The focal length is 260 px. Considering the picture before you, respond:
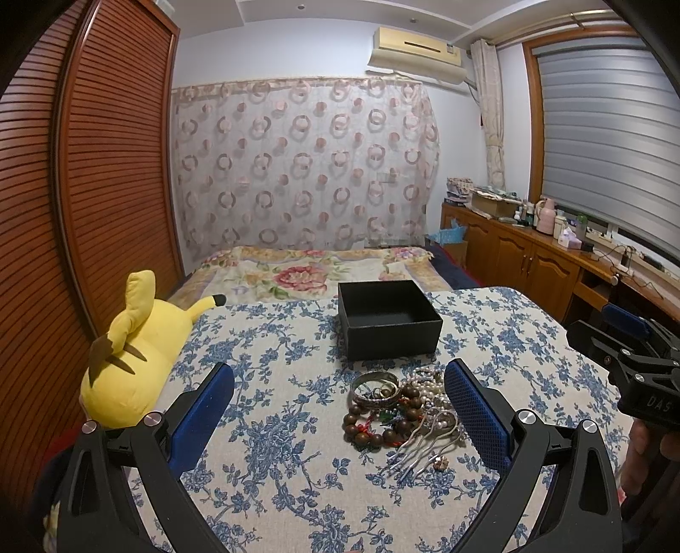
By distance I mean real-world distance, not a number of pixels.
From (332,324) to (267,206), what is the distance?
6.179 ft

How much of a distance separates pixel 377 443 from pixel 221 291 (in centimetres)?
98.4

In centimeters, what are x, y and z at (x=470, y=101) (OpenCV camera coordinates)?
(127.8, -183.5, 182.9)

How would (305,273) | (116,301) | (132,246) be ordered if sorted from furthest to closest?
(305,273), (132,246), (116,301)

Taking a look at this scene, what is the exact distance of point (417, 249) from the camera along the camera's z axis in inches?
63.72

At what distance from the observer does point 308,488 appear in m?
0.183

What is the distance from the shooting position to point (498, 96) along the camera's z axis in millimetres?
1497

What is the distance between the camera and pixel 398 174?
6.805ft

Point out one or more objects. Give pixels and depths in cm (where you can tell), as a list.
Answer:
- small pendant [442,462]: 20.1 cm
- black box [389,321]

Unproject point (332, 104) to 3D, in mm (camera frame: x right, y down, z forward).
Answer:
(-61, -1520, 1753)

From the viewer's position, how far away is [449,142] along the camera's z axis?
2.007 meters

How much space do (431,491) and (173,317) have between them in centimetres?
66.0

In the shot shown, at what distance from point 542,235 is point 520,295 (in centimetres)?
131.8

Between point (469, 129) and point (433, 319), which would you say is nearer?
point (433, 319)

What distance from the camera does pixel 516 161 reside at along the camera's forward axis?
164.5cm

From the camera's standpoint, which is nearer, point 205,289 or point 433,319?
point 433,319

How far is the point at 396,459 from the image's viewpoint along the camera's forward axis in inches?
8.27

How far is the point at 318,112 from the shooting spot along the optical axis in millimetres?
1772
